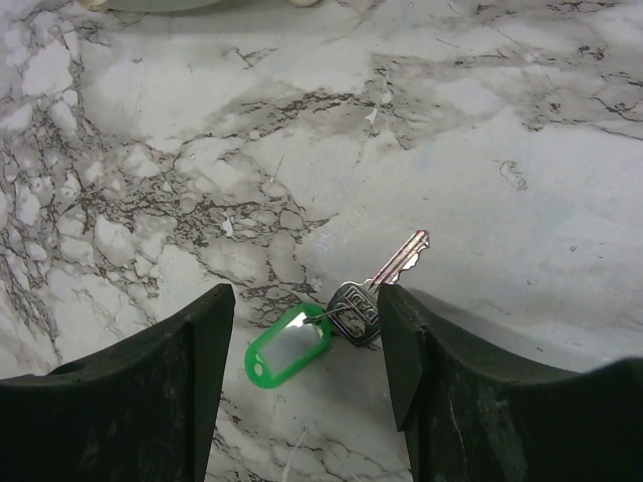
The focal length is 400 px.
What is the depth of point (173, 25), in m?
0.224
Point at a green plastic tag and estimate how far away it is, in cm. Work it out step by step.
Location: (291, 343)
Edge pixels: (271, 328), (305, 365)
Size in the image = √((305 − 271)² + (365 − 328)²) = 50 px
True size ≈ 2.2 cm
Depth = focal length × true size / size in the image = 400 × 2.2 / 50 = 17.6 cm
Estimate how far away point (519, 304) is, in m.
0.137
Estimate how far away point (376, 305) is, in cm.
15.9
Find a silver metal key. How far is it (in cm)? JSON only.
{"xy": [352, 308], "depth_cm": 16.3}
